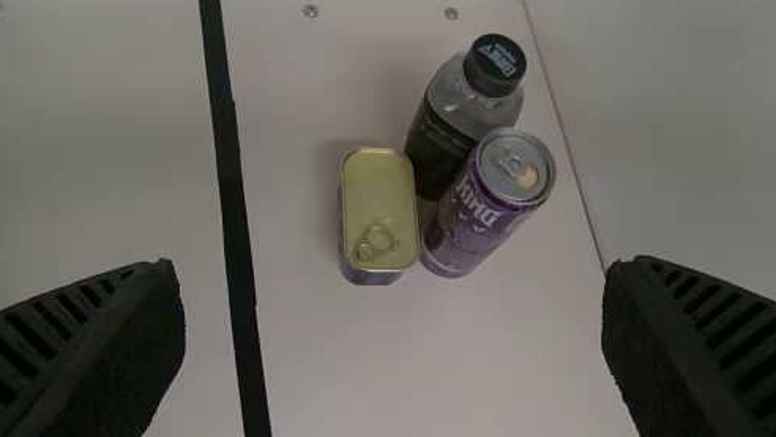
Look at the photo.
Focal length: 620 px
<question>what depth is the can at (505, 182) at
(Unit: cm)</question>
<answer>The depth is 38.7 cm.</answer>
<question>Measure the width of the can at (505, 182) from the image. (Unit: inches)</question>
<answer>About 2.0 in across.</answer>
